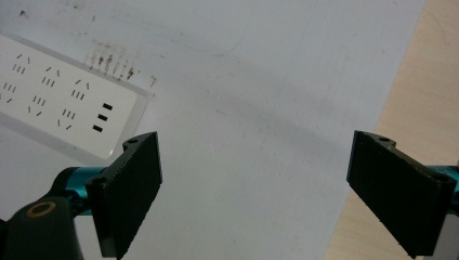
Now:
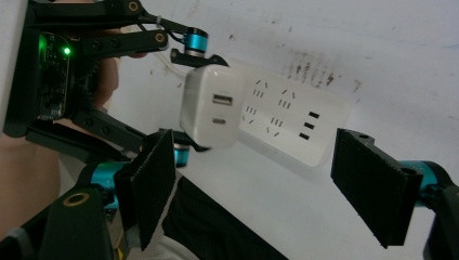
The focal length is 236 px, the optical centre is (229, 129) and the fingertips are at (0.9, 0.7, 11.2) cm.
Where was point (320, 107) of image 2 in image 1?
[114, 99]
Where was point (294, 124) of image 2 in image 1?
[88, 115]
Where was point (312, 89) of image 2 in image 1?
[107, 81]
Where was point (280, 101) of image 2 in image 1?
[74, 91]
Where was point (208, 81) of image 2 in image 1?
out of view
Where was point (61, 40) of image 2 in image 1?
out of view
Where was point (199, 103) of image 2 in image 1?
out of view
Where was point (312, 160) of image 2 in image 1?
[104, 153]
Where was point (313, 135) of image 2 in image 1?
[106, 127]
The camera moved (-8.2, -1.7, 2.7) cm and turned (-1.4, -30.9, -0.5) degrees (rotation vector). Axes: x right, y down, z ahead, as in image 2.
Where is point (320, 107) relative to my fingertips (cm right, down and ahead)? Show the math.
In image 1: (114, 99)
Lens distortion: small
Without the rotation = (114, 99) rotated by (1.4, 30.9, 0.5) degrees = (249, 96)
Disparity in x = 249 - 320 = -71 px
Pixels from centre = 249 - 229 = 20 px
Depth = (focal length · move right - pixels from centre · move ahead) / disparity = (236 · (-8.2) - 20 · 2.7) / (-71) = (-1935.2 - 54) / (-71) = -1989.2 / (-71) = 28.0 cm
Right of the camera = (x - centre x) · depth / focal length = (320 - 229) · 28.0 / 236 = 10.8 cm
Down from the camera = (y - centre y) · depth / focal length = (107 - 129) · 28.0 / 236 = -2.6 cm
Offset = (right, down, depth) - fingertips = (10.8, -2.6, 28.0) - (0.9, 0.7, 11.2) = (9.9, -3.3, 16.8) cm
Between the fingers? no
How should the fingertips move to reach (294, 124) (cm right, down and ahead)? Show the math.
In image 1: (88, 115)
Lens distortion: small
Without the rotation = (88, 115) rotated by (1.4, 30.9, 0.5) degrees = (229, 111)
Disparity in x = 229 - 294 = -65 px
Pixels from centre = 229 - 229 = 0 px
Depth = (focal length · move right - pixels from centre · move ahead) / disparity = (236 · (-8.2) - 0 · 2.7) / (-65) = (-1935.2 - 0) / (-65) = -1935.2 / (-65) = 29.8 cm
Right of the camera = (x - centre x) · depth / focal length = (294 - 229) · 29.8 / 236 = 8.2 cm
Down from the camera = (y - centre y) · depth / focal length = (124 - 129) · 29.8 / 236 = -0.6 cm
Offset = (right, down, depth) - fingertips = (8.2, -0.6, 29.8) - (0.9, 0.7, 11.2) = (7.3, -1.3, 18.6) cm
Between the fingers? no
